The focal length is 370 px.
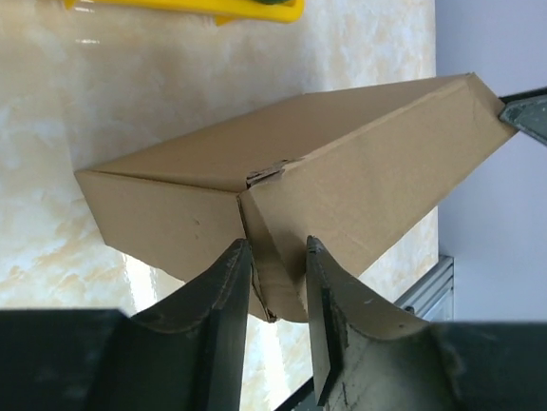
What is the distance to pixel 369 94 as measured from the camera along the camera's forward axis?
0.966ft

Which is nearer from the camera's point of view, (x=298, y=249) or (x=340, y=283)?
(x=340, y=283)

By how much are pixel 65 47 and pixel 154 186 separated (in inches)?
5.72

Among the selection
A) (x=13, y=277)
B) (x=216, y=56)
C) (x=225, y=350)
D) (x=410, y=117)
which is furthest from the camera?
(x=216, y=56)

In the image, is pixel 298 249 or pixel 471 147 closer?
pixel 298 249

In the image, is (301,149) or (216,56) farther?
(216,56)

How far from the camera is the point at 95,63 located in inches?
10.51

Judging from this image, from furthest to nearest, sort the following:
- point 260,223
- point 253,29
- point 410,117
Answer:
point 253,29
point 410,117
point 260,223

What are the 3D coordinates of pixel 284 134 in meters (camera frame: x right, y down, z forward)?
(0.006, -0.041, 0.216)

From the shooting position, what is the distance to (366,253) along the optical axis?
0.589 ft

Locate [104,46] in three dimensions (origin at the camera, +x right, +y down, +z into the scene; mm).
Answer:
(-125, -118, 270)

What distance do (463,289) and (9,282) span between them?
0.858m

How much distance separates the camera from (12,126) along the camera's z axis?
0.236 metres

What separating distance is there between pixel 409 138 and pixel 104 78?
0.220 m

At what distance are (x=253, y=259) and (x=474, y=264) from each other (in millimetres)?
794

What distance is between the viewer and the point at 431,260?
0.757m

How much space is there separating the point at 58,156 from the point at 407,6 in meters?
0.567

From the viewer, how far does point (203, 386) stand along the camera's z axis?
6.2cm

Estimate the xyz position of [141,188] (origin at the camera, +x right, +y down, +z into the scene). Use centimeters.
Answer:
(-7.0, -0.9, 19.8)

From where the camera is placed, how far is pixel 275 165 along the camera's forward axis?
0.503 ft

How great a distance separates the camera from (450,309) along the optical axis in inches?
33.75

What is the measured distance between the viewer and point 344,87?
1.589 feet

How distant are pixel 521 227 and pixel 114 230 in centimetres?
74.7
